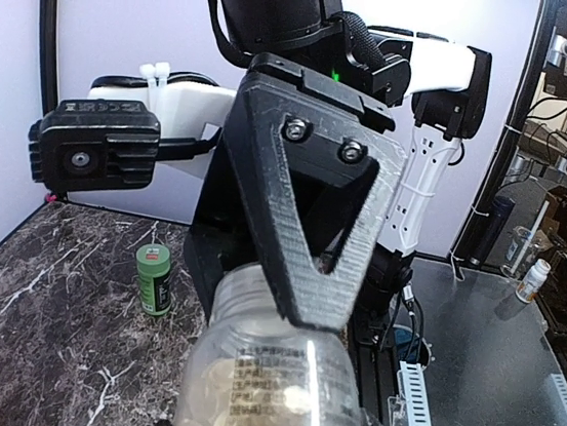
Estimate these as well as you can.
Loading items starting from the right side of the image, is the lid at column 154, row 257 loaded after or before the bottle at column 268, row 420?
after

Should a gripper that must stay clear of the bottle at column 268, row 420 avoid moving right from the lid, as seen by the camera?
yes

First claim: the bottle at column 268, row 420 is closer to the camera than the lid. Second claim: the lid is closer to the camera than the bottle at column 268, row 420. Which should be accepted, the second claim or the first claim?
the first claim

